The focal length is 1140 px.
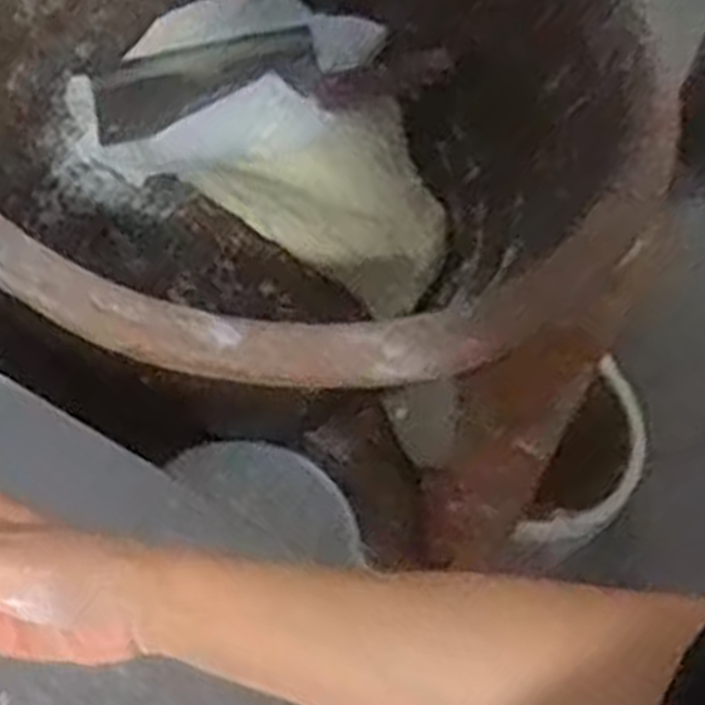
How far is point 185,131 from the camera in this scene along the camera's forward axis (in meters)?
1.09

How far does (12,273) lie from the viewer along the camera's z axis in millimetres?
705

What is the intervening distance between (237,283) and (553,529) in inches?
18.73

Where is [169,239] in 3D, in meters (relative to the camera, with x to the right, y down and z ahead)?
(-0.178, -0.109, 1.109)

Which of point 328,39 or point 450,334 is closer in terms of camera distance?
point 450,334

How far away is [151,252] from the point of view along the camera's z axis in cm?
110.4

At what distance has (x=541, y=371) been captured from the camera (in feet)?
3.66

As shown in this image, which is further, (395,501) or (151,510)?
(395,501)

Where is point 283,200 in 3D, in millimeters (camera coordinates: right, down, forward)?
(-67, -141, 1099)

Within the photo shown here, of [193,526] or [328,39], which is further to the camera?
[328,39]

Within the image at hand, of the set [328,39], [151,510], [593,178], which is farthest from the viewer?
[328,39]

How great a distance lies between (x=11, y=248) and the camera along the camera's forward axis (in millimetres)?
712

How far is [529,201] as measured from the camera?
1.02 m

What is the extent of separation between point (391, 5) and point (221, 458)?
0.52 m

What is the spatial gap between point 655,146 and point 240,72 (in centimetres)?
42.0

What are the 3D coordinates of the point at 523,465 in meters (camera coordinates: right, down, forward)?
(0.155, 0.106, 1.085)

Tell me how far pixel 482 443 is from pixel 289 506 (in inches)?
9.28

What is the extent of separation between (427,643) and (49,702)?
0.28 m

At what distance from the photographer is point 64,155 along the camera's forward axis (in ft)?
3.70

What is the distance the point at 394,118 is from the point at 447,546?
1.342 ft

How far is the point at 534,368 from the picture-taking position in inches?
43.89

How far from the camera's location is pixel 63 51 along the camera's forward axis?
109.0cm

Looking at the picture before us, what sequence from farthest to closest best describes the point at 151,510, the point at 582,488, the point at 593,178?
the point at 582,488 → the point at 593,178 → the point at 151,510
